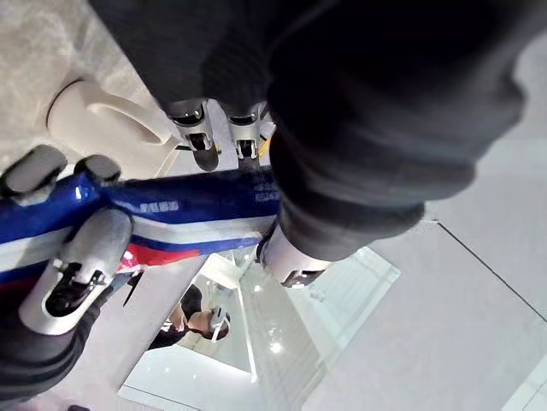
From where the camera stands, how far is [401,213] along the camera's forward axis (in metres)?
0.08

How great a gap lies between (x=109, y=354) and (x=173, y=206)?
0.79 metres

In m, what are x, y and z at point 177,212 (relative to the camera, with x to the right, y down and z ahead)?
(-0.051, -0.002, 0.129)

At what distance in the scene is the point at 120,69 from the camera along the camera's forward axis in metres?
0.30

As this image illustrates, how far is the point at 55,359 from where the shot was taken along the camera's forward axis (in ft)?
0.43

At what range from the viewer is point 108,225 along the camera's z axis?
115mm

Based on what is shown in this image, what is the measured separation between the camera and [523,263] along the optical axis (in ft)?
2.89

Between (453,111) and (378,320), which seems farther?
(378,320)

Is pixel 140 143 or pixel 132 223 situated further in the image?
pixel 140 143

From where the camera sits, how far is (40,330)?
114 mm

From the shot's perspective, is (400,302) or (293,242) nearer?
(293,242)

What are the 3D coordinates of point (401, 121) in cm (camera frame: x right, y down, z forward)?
(2.4, -1.9, 5.1)

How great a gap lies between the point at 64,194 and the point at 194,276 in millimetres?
630

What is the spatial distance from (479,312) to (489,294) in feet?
0.23

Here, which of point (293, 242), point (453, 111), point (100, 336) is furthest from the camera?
point (100, 336)

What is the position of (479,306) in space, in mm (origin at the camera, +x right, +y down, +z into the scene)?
(701, 312, 901)

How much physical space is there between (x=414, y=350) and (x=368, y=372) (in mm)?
174

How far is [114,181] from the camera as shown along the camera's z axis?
0.420ft

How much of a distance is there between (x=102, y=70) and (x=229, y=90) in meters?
0.28

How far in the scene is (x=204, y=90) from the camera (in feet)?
0.26

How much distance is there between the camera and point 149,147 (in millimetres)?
321

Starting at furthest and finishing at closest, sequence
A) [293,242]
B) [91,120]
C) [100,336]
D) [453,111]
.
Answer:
[100,336]
[91,120]
[293,242]
[453,111]

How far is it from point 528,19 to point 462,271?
1040 mm
